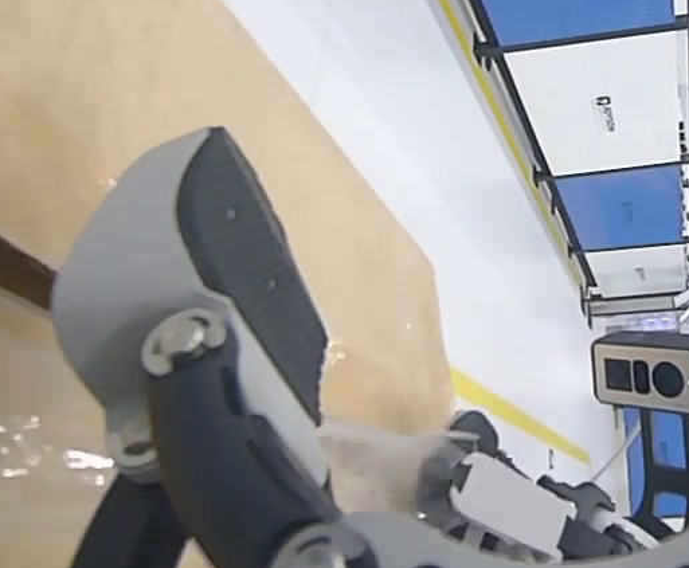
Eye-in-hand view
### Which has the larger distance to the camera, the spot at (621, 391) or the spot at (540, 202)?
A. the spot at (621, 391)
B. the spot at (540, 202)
B.

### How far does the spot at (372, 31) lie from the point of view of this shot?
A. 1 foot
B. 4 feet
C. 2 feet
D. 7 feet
D.

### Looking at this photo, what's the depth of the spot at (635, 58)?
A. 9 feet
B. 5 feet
A.

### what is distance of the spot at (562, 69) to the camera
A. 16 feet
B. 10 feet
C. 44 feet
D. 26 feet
B.

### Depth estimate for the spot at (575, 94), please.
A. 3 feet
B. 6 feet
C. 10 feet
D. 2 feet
C.

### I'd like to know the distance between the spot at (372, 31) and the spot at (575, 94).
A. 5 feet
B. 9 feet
A.

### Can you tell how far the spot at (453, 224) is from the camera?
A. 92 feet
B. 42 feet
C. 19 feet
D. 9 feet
D.

